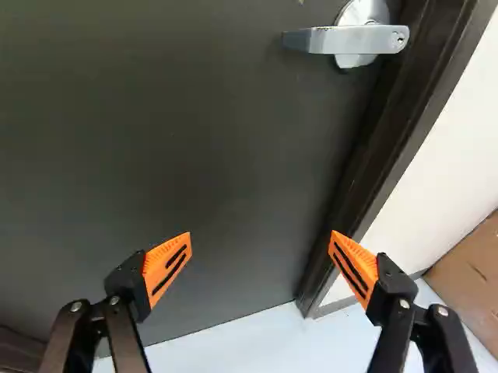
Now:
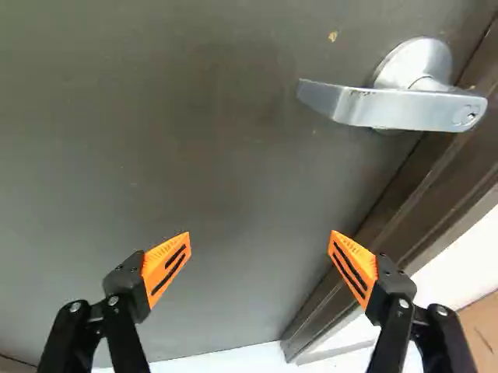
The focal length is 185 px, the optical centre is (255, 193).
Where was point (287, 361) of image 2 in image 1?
[304, 316]
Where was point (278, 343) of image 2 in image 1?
[292, 302]
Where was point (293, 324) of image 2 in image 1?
[304, 278]
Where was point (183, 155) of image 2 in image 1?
[203, 105]
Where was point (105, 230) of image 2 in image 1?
[144, 182]
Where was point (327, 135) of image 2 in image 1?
[309, 79]
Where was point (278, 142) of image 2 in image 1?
[272, 88]
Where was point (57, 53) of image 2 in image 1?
[115, 27]
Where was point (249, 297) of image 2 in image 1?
[263, 248]
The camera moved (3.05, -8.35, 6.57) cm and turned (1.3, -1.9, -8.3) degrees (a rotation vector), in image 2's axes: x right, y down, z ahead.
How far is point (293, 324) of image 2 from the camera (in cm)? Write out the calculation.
Same point in image 1: (304, 278)
Lens distortion: small
Without the rotation = (304, 278) rotated by (-1.3, 1.9, 8.3) degrees = (298, 291)
Parallax in y = 291 - 324 = -33 px
Pixels from centre = 291 - 193 = 98 px
Depth = (focal length · move down - pixels from centre · move ahead) / parallax = (185 · (-8.35) - 98 · 6.57) / (-33) = (-1544.75 - 643.86) / (-33) = -2188.61 / (-33) = 66.3 cm
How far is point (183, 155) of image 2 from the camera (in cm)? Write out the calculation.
Same point in image 1: (203, 105)
Lens distortion: small
Without the rotation = (203, 105) rotated by (-1.3, 1.9, 8.3) degrees = (223, 105)
Parallax in y = 105 - 155 = -50 px
Pixels from centre = 105 - 193 = -88 px
Depth = (focal length · move down - pixels from centre · move ahead) / parallax = (185 · (-8.35) - (-88) · 6.57) / (-50) = (-1544.75 - (-578.16)) / (-50) = -966.59 / (-50) = 19.3 cm
